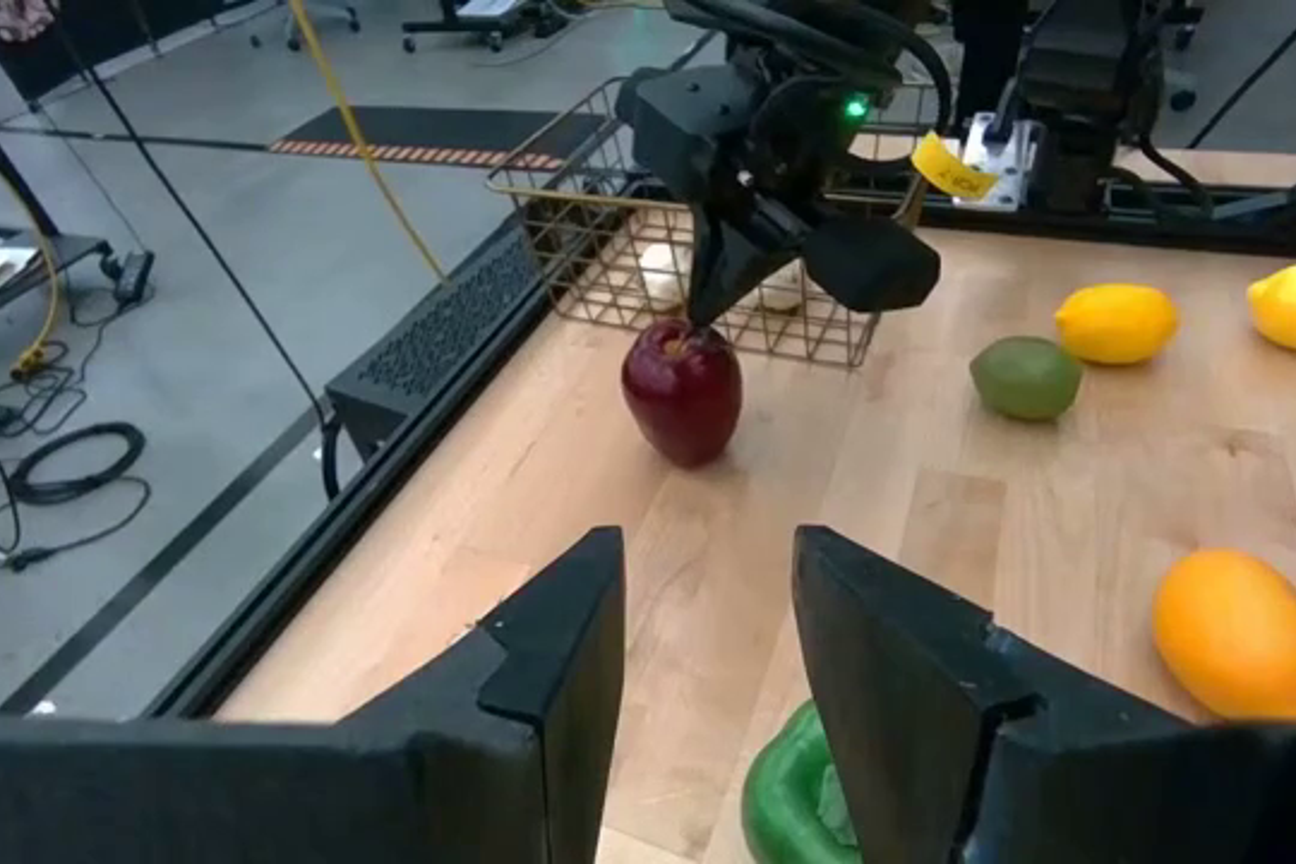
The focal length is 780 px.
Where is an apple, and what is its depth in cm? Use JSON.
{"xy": [678, 363], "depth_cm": 44.5}
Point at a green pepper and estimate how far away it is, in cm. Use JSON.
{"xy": [795, 824], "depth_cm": 25.3}
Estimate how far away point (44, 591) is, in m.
1.636
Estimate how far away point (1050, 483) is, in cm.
43.4
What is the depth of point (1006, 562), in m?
0.399
